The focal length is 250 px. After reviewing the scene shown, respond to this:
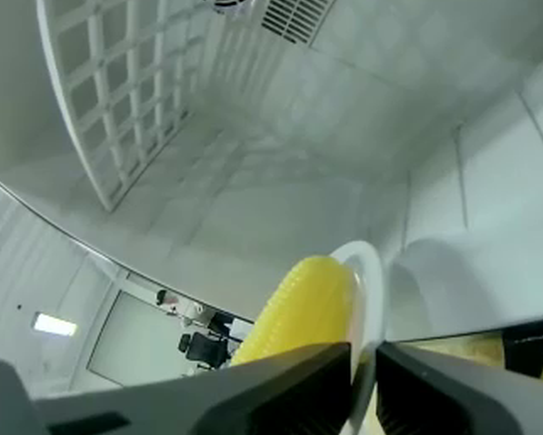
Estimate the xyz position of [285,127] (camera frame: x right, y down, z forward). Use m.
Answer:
(0.014, -0.111, 0.312)

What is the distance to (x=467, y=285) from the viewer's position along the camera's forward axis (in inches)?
4.23

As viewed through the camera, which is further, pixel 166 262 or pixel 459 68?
pixel 166 262

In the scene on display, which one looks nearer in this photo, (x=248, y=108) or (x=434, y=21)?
(x=434, y=21)

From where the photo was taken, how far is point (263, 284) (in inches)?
10.22

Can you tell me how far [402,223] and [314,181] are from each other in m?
0.149

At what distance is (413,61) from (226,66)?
19.8 centimetres

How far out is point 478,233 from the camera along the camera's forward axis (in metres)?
0.114

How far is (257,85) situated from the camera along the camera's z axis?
280 millimetres

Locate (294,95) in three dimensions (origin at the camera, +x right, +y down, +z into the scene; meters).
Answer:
(0.019, -0.135, 0.272)

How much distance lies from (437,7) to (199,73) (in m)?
0.245

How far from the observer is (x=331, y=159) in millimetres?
322

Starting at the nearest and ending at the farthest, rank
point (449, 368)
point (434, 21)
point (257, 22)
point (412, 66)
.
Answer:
point (449, 368)
point (434, 21)
point (412, 66)
point (257, 22)

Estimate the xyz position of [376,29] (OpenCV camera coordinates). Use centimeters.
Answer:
(7.8, -16.5, 17.9)

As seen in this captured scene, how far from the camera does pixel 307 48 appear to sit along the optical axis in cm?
22.2

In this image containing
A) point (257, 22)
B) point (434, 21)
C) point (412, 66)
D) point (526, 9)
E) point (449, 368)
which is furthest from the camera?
point (257, 22)

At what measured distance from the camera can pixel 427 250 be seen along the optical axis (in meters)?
0.155

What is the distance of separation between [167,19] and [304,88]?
0.480ft

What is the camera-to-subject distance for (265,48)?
240 mm

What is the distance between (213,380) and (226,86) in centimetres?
30.4

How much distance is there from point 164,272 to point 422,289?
22.3 cm

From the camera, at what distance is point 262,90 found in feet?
0.929

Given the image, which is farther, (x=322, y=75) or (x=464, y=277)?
(x=322, y=75)
